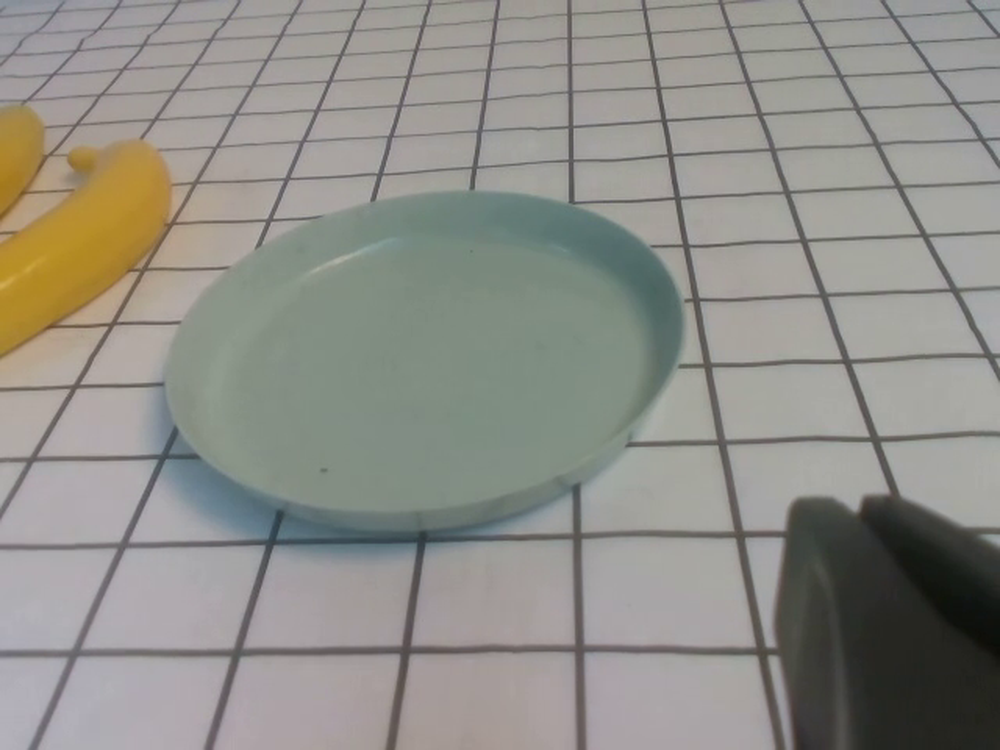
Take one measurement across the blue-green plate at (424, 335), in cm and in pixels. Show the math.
True size ≈ 18.5 cm
Opposite edges: (167, 361), (677, 361)
Size in the image = 677 - 167 = 510 px
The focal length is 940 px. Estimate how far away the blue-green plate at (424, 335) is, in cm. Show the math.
Distance = focal length · true size / size in the image = 940 · 18.5 / 510 = 34.1 cm
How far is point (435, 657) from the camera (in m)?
0.270
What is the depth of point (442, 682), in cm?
26.4
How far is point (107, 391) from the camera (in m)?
0.371
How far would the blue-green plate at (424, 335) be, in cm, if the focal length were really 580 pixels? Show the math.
Distance = focal length · true size / size in the image = 580 · 18.5 / 510 = 21.0 cm
